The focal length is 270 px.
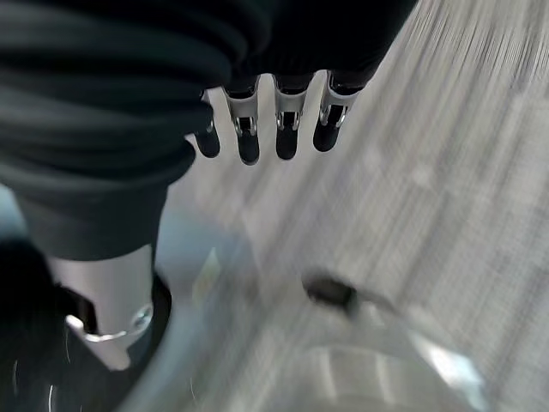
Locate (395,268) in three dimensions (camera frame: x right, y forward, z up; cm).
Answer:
(27.7, 56.5, -10.3)

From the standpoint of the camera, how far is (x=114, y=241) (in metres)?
0.079

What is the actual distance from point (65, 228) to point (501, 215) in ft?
2.288

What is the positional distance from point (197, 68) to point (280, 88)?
2.70 inches

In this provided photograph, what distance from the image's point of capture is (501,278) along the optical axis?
51.0 centimetres

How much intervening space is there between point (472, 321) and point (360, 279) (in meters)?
0.206

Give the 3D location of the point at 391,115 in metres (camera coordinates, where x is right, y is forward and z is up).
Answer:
(0.306, 0.641, 0.243)

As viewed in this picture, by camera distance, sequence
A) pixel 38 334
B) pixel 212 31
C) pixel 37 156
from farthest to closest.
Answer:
pixel 38 334 > pixel 37 156 > pixel 212 31

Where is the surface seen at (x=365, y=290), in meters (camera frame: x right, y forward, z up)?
(0.218, 0.569, -0.150)

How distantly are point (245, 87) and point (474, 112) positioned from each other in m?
0.661

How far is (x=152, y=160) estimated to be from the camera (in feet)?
0.197

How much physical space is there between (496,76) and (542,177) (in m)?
0.242

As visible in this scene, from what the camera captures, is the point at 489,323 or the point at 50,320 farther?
the point at 489,323

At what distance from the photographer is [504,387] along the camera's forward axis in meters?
0.468

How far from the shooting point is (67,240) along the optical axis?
7.4 cm

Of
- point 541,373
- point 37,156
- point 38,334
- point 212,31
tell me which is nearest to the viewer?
point 212,31

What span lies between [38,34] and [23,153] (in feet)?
0.146

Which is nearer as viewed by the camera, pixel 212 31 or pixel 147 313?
pixel 212 31

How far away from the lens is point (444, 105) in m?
0.609

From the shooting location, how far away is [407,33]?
0.677m

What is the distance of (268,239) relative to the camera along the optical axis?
0.659 metres

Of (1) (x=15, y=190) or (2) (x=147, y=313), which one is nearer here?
(1) (x=15, y=190)

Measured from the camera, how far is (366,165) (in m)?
0.633
